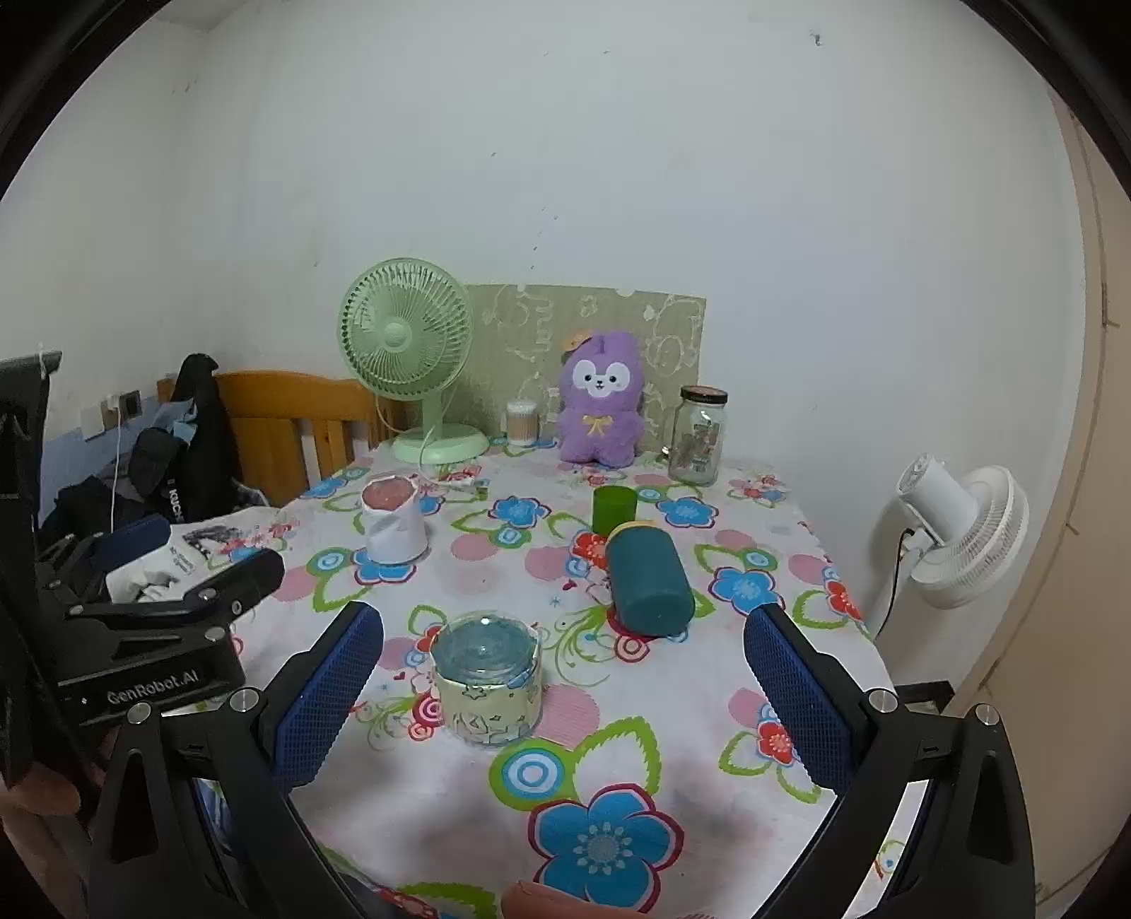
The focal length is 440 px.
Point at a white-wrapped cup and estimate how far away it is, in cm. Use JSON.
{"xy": [393, 517], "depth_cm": 39.7}
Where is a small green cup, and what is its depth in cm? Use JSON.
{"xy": [613, 510], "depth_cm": 47.8}
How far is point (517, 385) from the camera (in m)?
0.784
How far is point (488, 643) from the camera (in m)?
0.238
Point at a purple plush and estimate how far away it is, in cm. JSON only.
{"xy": [599, 400], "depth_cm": 66.7}
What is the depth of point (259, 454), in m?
0.919
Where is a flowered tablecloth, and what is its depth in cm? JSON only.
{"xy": [637, 778], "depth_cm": 21.9}
